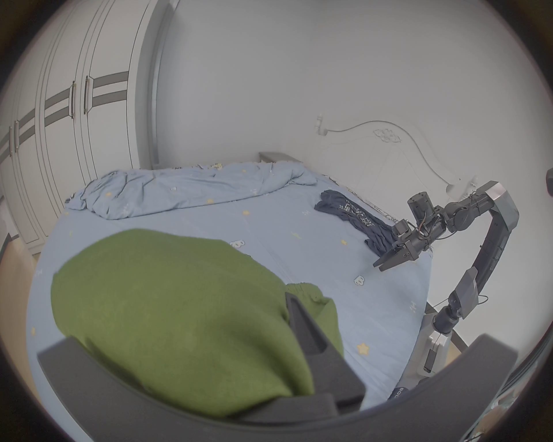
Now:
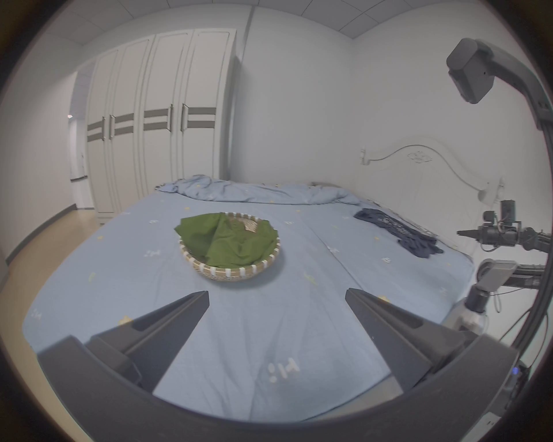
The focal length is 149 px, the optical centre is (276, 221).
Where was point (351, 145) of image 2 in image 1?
[305, 112]
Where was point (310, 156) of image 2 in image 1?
[256, 123]
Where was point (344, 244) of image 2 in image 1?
[314, 263]
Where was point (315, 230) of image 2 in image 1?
[276, 246]
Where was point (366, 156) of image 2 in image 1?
[323, 127]
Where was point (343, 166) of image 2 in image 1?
[295, 136]
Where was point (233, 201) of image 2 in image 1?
[156, 212]
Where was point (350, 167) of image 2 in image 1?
[303, 137]
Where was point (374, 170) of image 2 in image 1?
[332, 144]
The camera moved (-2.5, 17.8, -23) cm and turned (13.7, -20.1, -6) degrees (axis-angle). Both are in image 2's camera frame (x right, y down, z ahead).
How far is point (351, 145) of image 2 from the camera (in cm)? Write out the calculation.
In image 1: (305, 112)
Lens distortion: too large to triangulate
Estimated depth ≈ 166.1 cm
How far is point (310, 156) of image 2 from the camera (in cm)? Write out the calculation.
In image 1: (256, 123)
Lens distortion: too large to triangulate
Estimated depth ≈ 192.7 cm
